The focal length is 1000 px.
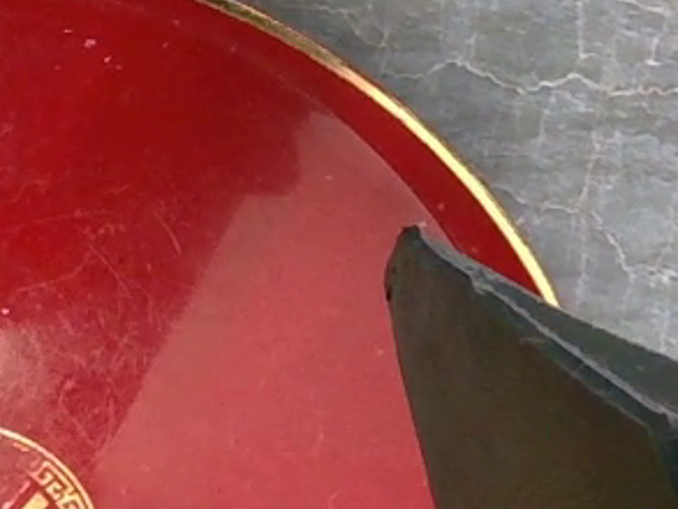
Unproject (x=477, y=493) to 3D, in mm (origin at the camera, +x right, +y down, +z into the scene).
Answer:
(15, 27, 125)

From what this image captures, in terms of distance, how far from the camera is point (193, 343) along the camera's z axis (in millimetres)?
240

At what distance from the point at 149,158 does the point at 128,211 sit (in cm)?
1.3

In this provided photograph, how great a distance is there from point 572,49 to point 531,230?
0.042m

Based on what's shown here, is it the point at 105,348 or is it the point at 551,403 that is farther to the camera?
the point at 105,348

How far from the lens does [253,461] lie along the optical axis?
25.5cm

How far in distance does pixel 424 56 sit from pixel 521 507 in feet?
0.439

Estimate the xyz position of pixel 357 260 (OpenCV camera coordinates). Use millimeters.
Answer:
(3, 1, 238)

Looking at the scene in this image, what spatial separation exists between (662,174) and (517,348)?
150mm

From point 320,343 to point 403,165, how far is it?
0.050m

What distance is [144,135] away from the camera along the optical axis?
0.713ft

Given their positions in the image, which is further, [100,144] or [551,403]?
[100,144]

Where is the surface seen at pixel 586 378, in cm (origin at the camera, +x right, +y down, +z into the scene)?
(2.2, 1.1, 10.0)

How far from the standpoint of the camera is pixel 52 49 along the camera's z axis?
205 mm

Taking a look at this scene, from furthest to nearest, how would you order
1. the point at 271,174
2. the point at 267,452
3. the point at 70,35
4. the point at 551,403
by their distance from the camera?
the point at 267,452, the point at 271,174, the point at 70,35, the point at 551,403

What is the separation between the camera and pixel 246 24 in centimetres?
19.8

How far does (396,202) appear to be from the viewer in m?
0.232

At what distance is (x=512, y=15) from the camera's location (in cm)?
22.8

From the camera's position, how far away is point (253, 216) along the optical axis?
0.757 feet

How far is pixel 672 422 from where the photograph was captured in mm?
90

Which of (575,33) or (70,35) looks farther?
(575,33)

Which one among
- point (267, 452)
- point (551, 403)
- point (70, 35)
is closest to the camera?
point (551, 403)

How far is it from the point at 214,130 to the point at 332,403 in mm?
75
